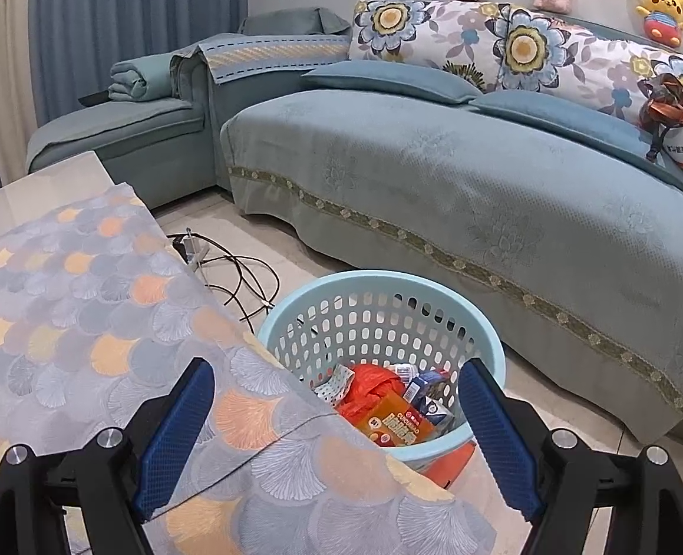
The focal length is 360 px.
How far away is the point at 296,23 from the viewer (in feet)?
5.303

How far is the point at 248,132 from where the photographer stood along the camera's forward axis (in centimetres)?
105.8

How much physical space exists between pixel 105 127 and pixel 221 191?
599mm

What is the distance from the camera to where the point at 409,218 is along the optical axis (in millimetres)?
775

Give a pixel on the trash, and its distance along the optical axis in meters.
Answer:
[392, 408], 0.386 meters

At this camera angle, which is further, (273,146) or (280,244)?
(280,244)

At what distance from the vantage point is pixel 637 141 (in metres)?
0.627

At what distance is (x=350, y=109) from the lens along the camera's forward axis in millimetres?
909

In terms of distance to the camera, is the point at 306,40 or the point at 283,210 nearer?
the point at 283,210

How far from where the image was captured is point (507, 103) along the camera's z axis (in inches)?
33.07

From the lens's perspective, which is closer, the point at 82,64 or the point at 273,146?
the point at 273,146

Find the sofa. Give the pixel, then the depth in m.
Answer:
(458, 183), 0.654 m

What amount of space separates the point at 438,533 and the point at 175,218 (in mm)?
1385

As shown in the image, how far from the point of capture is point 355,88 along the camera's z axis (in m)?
1.132

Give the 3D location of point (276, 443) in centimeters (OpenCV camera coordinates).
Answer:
(-4.1, 10.5, 21.2)

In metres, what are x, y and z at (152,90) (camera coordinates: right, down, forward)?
(-0.790, -0.778, 1.221)

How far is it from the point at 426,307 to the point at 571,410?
19.01 inches

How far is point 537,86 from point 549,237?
64.1cm

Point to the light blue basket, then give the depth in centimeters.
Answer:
(488, 343), 37.8 centimeters

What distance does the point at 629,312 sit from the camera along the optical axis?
0.494m
